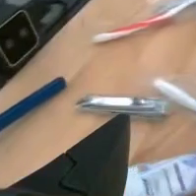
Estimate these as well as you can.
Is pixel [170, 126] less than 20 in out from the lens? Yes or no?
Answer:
Yes.
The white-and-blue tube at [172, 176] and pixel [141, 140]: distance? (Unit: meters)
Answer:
0.045 m.
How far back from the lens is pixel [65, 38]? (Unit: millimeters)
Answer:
352 mm.
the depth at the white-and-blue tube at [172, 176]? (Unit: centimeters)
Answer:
22.3 cm.
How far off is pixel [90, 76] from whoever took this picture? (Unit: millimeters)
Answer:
312 mm.
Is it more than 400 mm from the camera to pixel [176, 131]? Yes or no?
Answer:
No.
